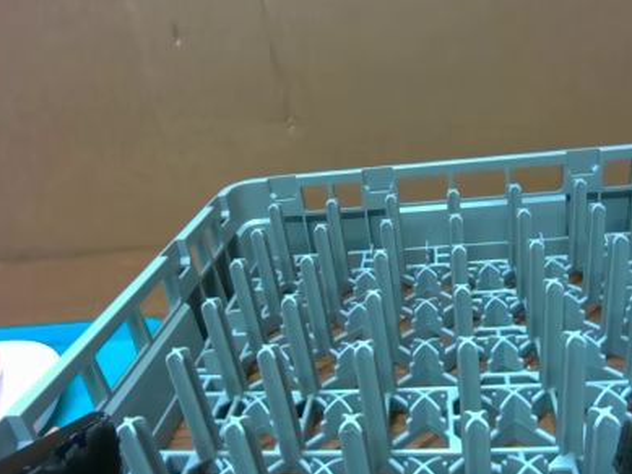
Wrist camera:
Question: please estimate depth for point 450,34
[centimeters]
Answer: 52.7 cm

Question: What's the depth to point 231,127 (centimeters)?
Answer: 60.6 cm

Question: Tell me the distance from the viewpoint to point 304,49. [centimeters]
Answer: 55.9 cm

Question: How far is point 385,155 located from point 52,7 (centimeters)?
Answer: 38.5 cm

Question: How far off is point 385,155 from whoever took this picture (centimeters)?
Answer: 58.8 cm

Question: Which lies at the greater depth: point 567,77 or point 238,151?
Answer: point 238,151

